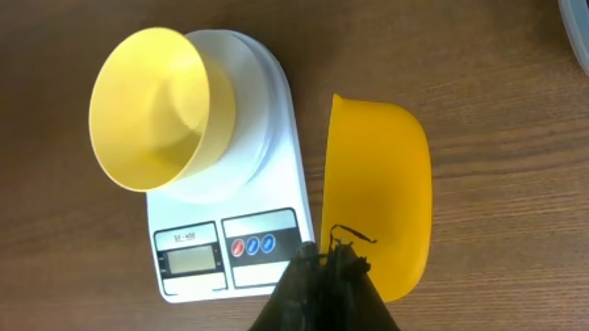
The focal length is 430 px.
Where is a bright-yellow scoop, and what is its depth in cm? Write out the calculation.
Pixel: (381, 195)
Edges: (324, 195), (433, 203)
Size in pixels = √((433 - 324)² + (203 - 195)²) = 109 px
Real size ≈ 3.0 cm
Depth = focal length · real size / size in pixels = 430 · 3.0 / 109 = 11.8 cm
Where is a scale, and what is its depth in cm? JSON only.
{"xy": [229, 247], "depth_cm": 33.9}
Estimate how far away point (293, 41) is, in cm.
36.4
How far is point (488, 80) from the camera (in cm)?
29.6
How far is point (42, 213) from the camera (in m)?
0.465
